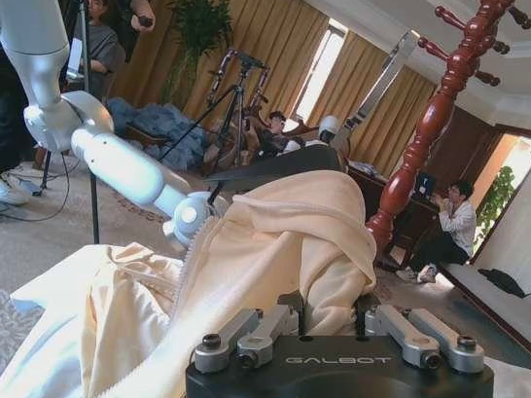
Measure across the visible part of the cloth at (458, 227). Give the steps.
Real size ~ 35.5 cm
Edges: (442, 227), (475, 229)
Size in the image = sqrt((475 - 442)**2 + (229 - 227)**2) = 33 px
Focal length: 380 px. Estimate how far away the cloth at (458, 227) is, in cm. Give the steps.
Depth = focal length * real size / size in the image = 380 * 35.5 / 33 = 408.8 cm
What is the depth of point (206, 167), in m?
3.831
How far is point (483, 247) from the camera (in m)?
4.616
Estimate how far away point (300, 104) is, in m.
5.302
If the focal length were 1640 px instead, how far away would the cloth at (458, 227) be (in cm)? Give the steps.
Depth = focal length * real size / size in the image = 1640 * 35.5 / 33 = 1764.2 cm
